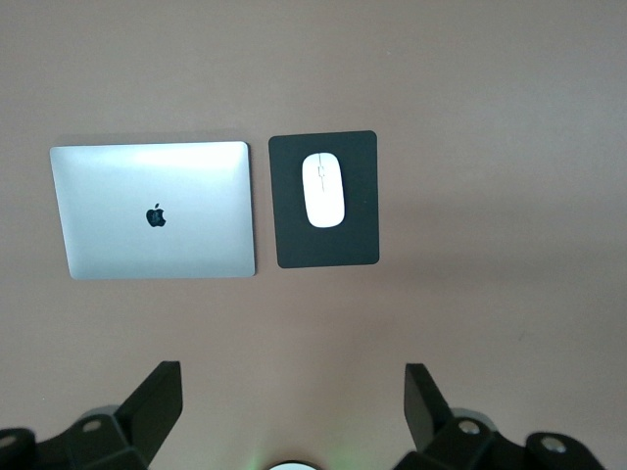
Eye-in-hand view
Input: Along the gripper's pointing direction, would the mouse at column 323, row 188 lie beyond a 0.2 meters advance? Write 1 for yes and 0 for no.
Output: 1
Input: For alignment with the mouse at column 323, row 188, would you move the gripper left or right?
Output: The side of the gripper that the mouse at column 323, row 188 is on is the right.
